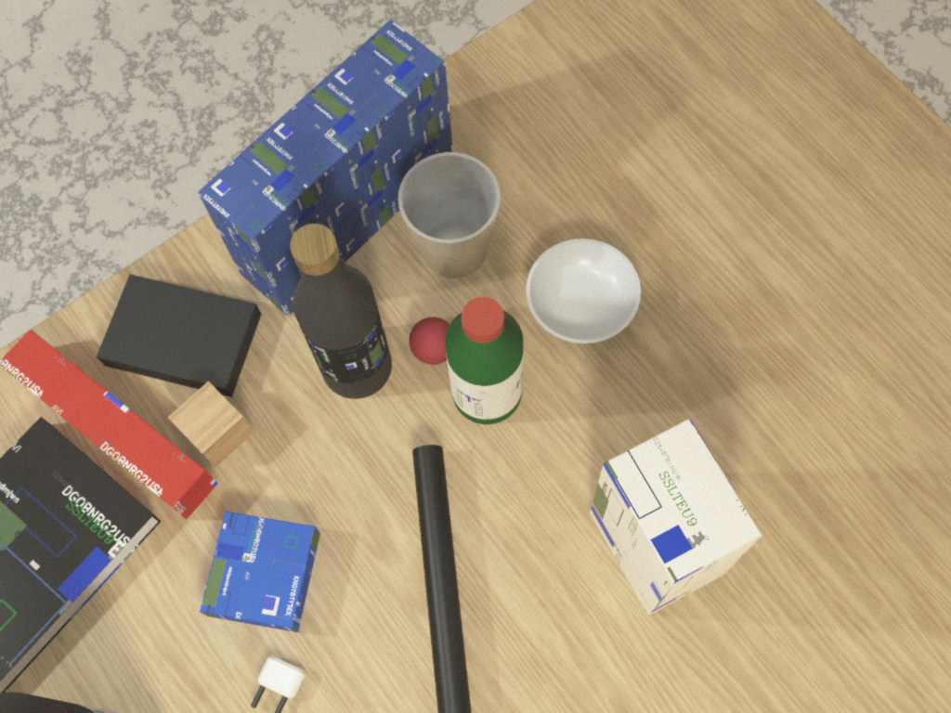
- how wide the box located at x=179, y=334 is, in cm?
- 8.3 cm
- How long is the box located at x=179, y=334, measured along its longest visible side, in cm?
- 11.9 cm
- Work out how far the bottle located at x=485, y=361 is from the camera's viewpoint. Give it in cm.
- 84.0 cm
